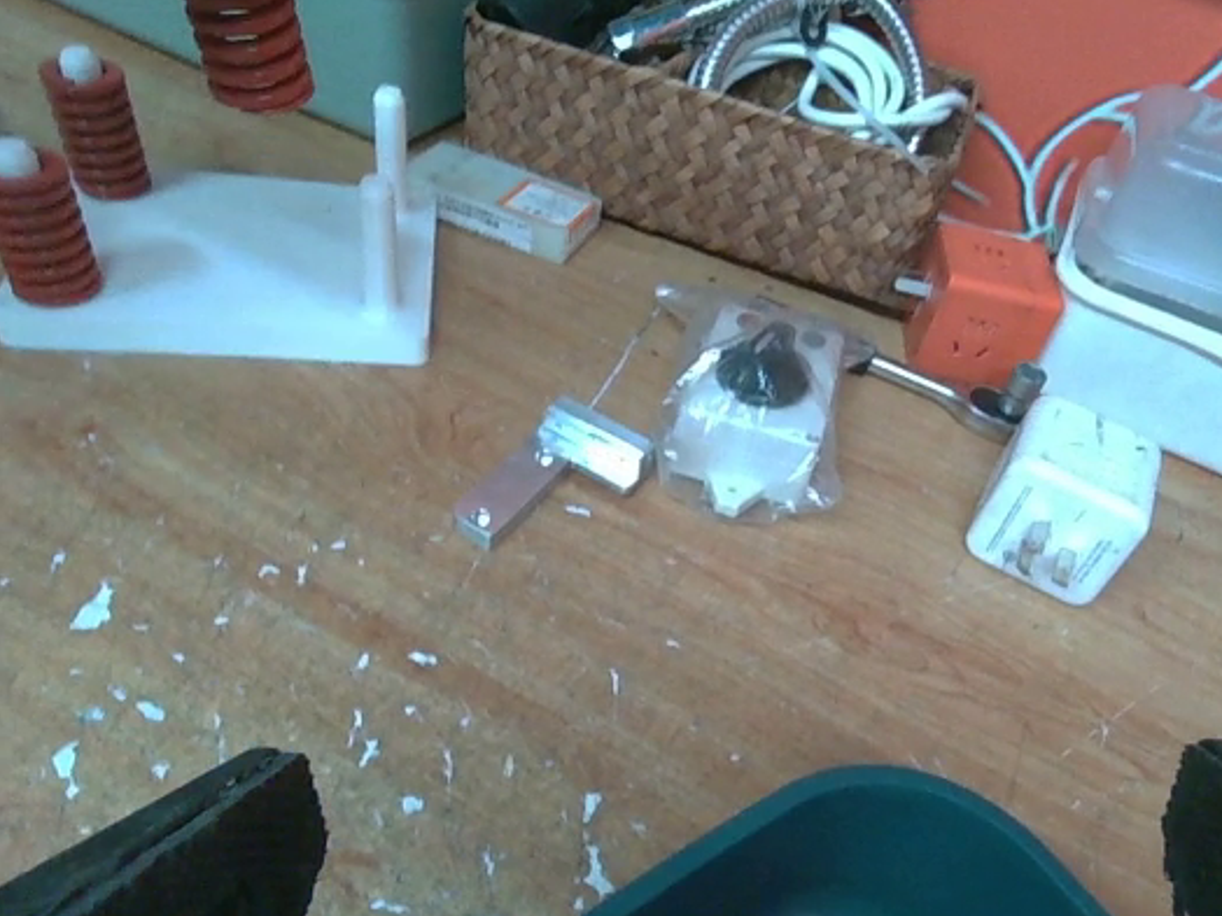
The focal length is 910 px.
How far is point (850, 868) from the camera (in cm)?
24.5
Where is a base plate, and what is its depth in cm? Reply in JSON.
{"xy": [218, 271], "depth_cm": 38.2}
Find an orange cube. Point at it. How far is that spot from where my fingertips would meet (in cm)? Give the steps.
Where the fingertips would meet: pixel (742, 788), depth ≈ 9.6 cm
Orange cube: pixel (987, 318), depth ≈ 43.9 cm
Ahead = object depth - fingertip depth = 43.9 - 9.6 = 34.3 cm
Right of the fingertips ≈ 12.2 cm
Down from the fingertips ≈ -10.9 cm
Total distance = √(ahead² + right² + down²) = √(34.3² + 12.2² + (-10.9)²) = 38.0 cm
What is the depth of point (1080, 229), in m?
0.441
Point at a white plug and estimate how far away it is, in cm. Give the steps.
Pixel: (1064, 499)
Edges: (1031, 583), (1111, 422)
Size in pixels = √((1111 - 1031)² + (583 - 422)²) = 180 px
True size ≈ 7.3 cm
Distance from the camera = focal length · true size / size in pixels = 910 · 7.3 / 180 = 36.9 cm
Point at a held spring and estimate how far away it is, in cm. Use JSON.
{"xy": [248, 38], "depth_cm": 25.3}
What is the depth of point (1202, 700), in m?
0.354
